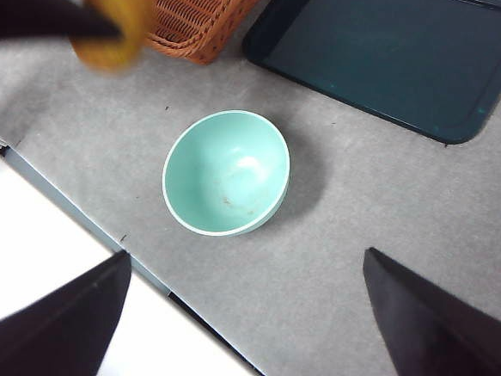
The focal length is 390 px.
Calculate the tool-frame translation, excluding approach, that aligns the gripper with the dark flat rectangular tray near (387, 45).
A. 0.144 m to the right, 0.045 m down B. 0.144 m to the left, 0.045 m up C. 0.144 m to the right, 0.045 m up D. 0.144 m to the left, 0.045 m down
C. 0.144 m to the right, 0.045 m up
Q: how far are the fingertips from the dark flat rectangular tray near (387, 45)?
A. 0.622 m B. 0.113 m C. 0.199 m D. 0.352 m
D. 0.352 m
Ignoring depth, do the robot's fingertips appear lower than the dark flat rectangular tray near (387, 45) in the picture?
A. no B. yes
B. yes
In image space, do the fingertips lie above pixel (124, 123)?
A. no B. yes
A. no
